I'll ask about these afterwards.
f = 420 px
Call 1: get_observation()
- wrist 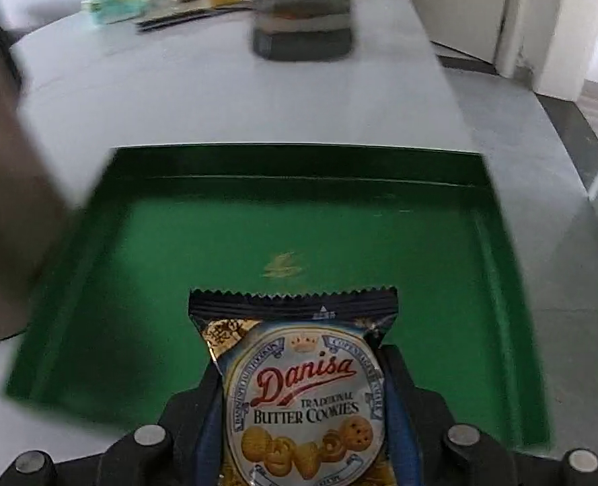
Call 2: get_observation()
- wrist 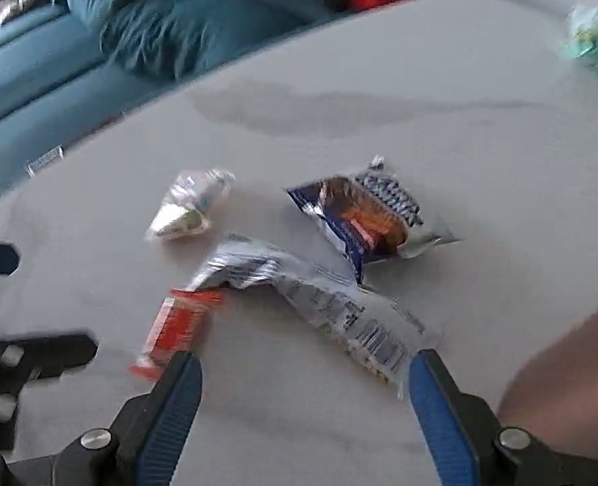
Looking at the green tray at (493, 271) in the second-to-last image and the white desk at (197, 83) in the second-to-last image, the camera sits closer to the green tray.
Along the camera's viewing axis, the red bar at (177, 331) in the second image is 21 centimeters out.
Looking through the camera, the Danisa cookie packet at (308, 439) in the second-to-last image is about 9 centimeters away.
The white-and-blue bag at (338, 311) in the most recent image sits 21 centimeters from the camera.
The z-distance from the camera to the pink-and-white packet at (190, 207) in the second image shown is 26 centimeters.
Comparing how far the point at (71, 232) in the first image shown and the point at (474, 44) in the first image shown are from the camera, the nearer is the point at (71, 232) in the first image shown.
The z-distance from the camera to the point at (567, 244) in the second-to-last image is 123 centimeters.
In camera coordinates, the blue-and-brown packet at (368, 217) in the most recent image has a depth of 24 centimeters.
